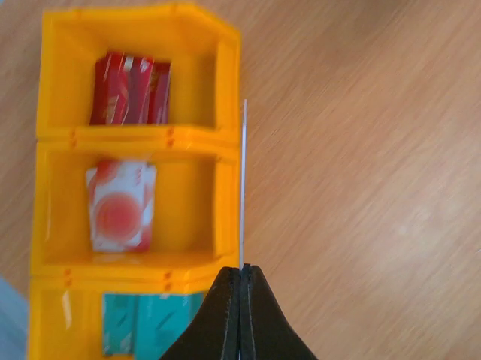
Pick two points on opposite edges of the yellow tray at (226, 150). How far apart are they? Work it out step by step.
Physical size ~ 18.6 cm
Edges: (35, 179), (240, 185)
Apparent size = sqrt((240 - 35)**2 + (185 - 179)**2) = 205 px
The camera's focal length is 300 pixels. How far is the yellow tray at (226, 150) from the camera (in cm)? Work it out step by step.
Depth = focal length * physical size / apparent size = 300 * 18.6 / 205 = 27.2 cm
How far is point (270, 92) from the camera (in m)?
0.325
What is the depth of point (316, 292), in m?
0.312
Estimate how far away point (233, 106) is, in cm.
29.1
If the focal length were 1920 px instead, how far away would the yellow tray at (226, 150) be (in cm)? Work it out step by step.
Depth = focal length * physical size / apparent size = 1920 * 18.6 / 205 = 174.2 cm
